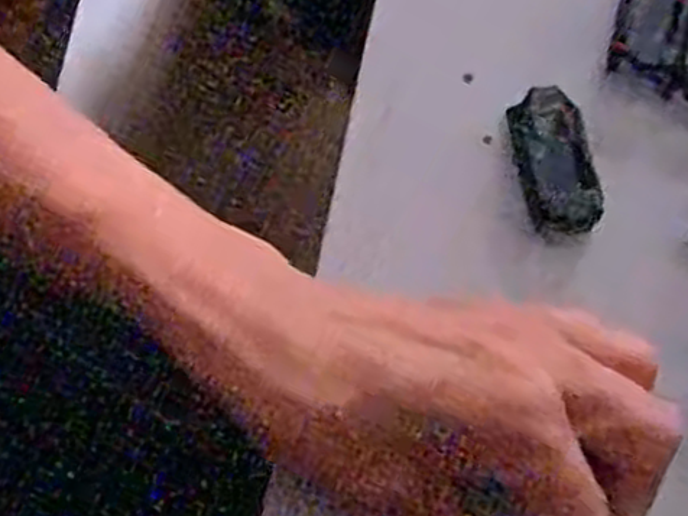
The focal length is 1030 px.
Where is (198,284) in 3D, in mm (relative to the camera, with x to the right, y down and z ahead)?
(-40, 7, 280)

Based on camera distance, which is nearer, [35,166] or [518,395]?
[518,395]

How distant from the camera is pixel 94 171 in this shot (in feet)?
0.997

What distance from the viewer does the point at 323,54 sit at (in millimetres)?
677

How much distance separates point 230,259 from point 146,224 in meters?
0.026

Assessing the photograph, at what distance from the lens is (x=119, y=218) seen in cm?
29.2

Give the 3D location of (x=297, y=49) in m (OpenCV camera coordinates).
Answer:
(-0.031, -0.137, 0.678)

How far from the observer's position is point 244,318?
0.275 m

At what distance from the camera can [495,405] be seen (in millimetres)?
261

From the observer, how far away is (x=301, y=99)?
68.6 cm

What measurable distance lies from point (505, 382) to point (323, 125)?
448 millimetres

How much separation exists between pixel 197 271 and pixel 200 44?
0.420 meters

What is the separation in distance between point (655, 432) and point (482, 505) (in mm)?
52

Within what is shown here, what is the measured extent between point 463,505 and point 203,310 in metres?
0.088

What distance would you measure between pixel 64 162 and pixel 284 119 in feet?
1.301

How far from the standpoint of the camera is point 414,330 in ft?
0.913

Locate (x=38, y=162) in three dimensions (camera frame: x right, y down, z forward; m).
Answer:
(-0.090, -0.028, 0.300)

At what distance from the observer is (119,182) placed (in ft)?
0.999

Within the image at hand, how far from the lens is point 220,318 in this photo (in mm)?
277
